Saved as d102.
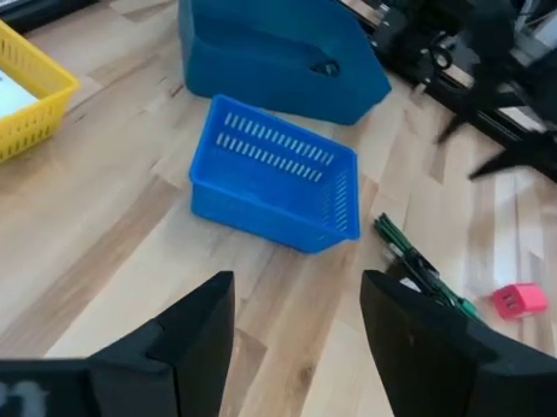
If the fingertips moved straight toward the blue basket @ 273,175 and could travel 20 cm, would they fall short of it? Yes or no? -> yes
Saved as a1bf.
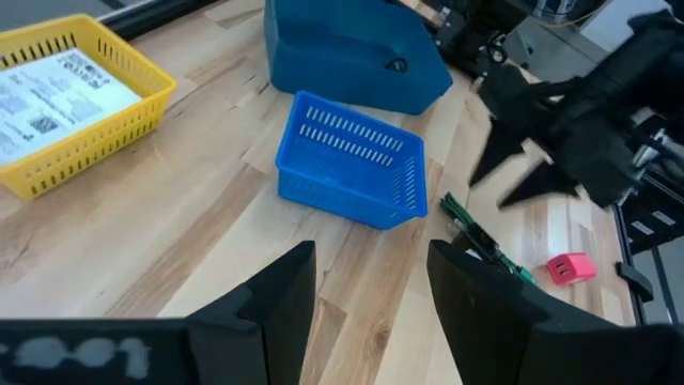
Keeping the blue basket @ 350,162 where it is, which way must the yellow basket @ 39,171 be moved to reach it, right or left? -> right
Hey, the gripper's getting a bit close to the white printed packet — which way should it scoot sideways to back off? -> right
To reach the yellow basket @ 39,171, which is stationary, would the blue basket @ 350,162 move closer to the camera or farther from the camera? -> closer
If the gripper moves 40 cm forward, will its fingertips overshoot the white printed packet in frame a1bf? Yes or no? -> yes
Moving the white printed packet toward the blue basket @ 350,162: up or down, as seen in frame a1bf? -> down
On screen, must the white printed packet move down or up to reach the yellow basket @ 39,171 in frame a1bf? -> down
